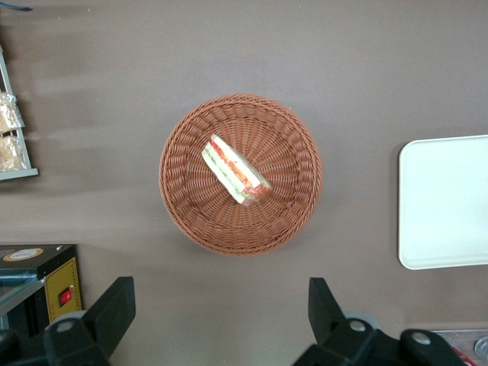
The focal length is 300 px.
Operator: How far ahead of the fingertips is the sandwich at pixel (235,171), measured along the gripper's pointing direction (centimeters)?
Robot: 32.4 centimeters
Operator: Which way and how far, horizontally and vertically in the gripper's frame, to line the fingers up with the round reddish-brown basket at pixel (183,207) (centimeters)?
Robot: left: 10.5 centimeters / down: 5.2 centimeters
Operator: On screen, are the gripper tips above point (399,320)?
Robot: yep
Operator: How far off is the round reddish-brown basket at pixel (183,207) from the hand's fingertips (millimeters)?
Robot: 416 millimeters
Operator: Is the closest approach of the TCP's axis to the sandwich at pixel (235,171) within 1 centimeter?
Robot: nope
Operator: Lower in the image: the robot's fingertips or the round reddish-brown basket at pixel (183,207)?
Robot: the robot's fingertips
